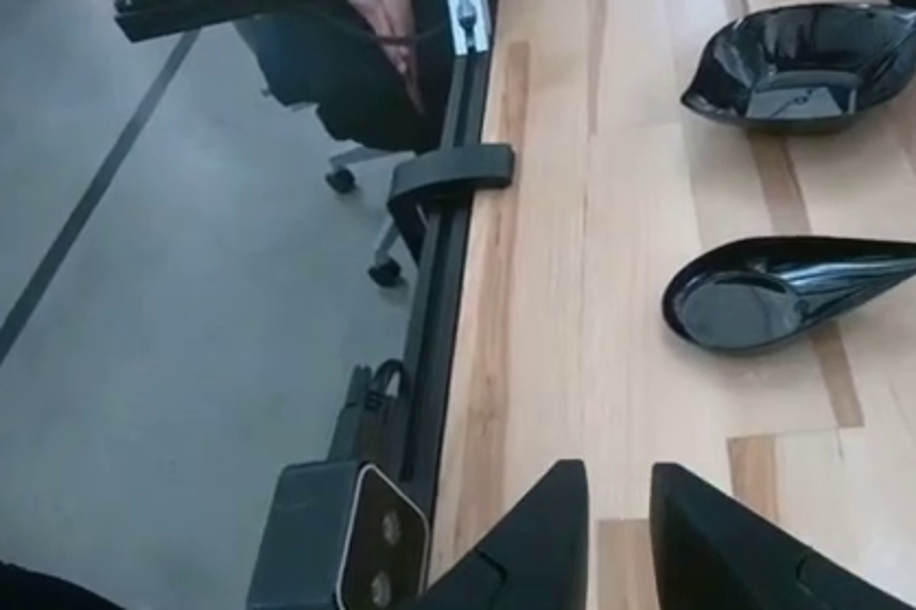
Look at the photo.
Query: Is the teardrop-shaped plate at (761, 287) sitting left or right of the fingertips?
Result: right
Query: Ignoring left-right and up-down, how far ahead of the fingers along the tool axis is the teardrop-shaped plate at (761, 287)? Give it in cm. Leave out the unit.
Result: 15.5
